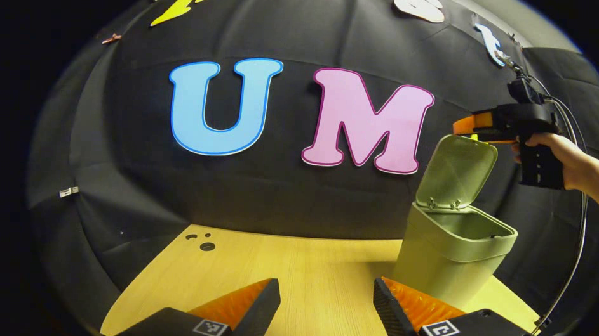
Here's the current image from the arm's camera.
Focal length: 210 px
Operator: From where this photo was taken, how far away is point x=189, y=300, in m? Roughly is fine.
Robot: Looks like 0.33 m.
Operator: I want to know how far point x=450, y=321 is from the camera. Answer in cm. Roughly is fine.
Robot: 5 cm, roughly.
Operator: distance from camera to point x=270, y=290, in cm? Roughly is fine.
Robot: Point x=270, y=290 sits about 12 cm away.
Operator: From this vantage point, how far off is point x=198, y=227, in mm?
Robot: 692 mm, roughly.
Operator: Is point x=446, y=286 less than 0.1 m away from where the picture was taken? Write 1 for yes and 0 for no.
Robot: 0
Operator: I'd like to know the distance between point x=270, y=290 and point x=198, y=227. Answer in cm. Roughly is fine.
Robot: About 70 cm, straight-line.
